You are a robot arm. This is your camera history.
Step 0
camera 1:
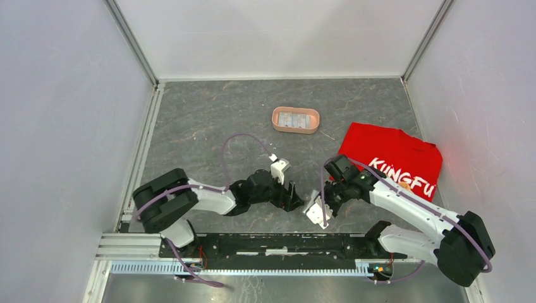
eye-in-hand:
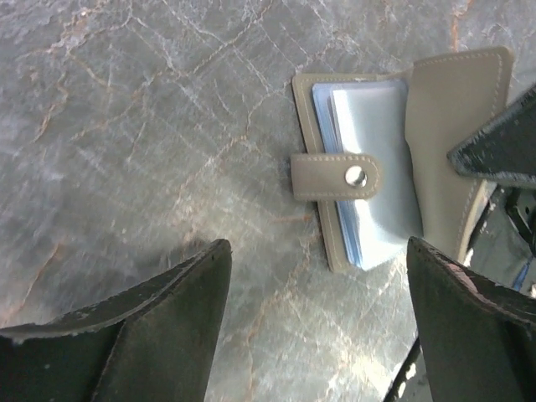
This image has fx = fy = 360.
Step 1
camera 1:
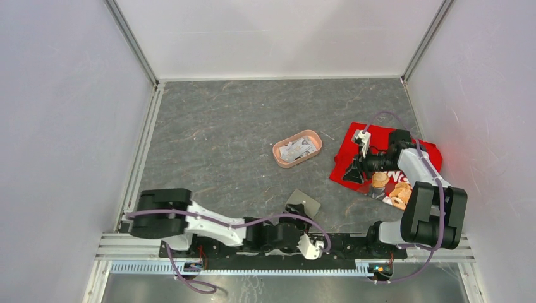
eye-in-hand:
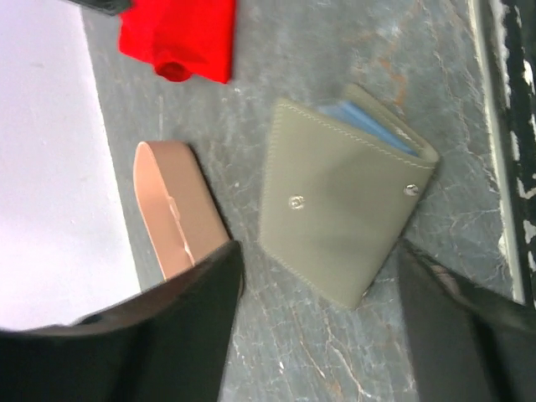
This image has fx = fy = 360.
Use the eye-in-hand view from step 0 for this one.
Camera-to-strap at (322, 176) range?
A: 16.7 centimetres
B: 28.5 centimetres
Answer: A
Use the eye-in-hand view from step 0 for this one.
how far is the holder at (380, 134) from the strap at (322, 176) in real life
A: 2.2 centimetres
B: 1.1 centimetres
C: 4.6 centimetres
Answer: C
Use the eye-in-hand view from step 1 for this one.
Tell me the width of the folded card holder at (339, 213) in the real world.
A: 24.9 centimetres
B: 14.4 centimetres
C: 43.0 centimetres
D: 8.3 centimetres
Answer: D
